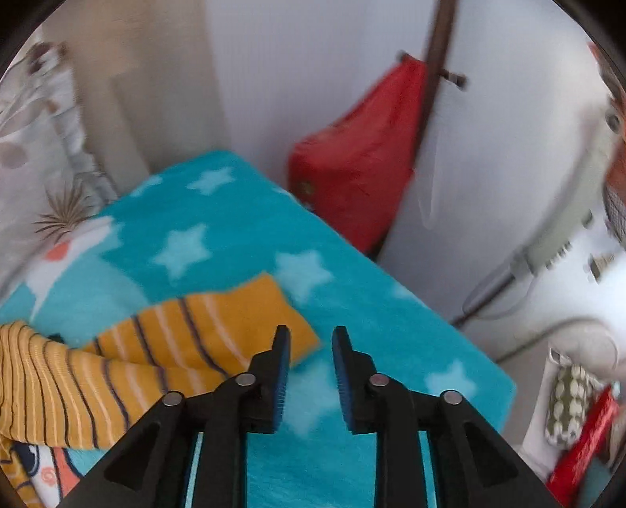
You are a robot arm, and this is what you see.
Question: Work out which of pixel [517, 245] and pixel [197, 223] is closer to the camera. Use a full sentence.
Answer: Of pixel [517, 245] and pixel [197, 223], the lower depth value goes to pixel [197, 223].

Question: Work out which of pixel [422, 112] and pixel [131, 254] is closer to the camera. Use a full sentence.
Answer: Of pixel [422, 112] and pixel [131, 254], the lower depth value goes to pixel [131, 254].

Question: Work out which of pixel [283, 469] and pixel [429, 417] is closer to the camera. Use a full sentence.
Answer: Of pixel [283, 469] and pixel [429, 417], the lower depth value goes to pixel [429, 417].

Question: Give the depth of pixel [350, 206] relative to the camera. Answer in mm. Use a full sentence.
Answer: Pixel [350, 206] sits 423 mm from the camera.

